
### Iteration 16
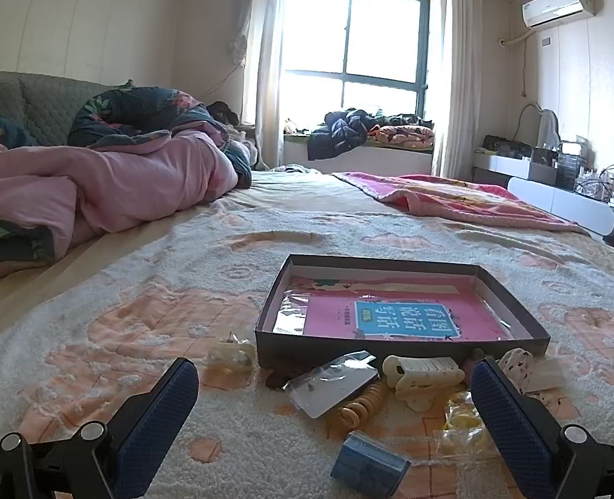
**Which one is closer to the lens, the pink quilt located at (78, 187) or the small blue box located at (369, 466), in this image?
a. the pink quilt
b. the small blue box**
b


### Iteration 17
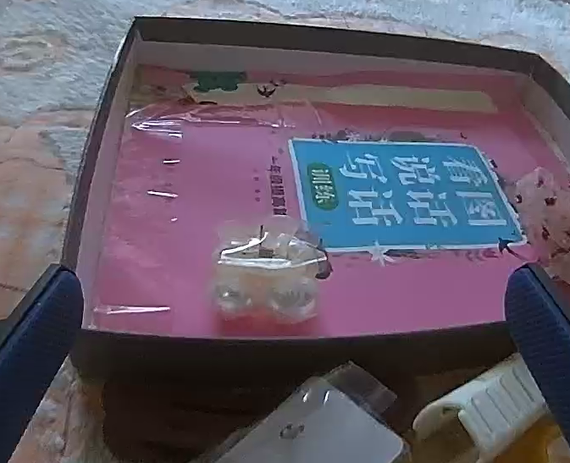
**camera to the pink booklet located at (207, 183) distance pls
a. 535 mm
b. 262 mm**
b

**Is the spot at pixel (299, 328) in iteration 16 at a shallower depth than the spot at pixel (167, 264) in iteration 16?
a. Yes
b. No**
a


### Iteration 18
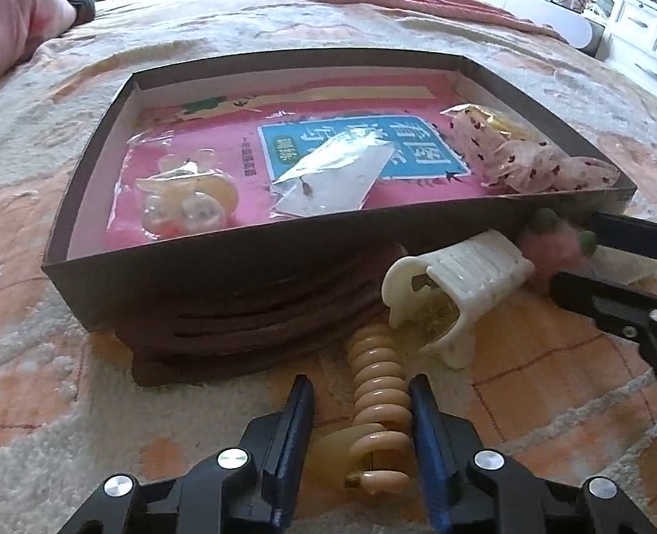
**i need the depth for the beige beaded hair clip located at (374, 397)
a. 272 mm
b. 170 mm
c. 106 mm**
c

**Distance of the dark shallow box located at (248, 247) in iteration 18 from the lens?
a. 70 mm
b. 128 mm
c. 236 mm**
b

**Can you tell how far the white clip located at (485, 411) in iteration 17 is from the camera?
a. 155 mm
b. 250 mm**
a

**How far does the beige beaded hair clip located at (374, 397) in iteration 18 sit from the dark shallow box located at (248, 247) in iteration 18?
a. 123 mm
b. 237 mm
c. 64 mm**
c

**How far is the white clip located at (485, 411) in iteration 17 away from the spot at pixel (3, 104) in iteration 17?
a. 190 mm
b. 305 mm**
b

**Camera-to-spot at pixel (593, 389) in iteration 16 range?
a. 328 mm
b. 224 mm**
b

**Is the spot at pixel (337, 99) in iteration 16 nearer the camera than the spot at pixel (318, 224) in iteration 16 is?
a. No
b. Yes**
a

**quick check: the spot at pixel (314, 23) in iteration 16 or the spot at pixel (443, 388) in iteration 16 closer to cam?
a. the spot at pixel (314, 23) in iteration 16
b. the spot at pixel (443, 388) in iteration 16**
b

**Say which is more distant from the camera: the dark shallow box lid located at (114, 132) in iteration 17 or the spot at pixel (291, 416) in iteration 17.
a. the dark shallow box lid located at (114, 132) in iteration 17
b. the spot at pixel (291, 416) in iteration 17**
a

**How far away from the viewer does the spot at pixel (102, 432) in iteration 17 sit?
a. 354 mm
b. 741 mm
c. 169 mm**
c

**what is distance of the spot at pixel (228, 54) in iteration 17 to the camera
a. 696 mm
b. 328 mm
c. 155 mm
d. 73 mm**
b

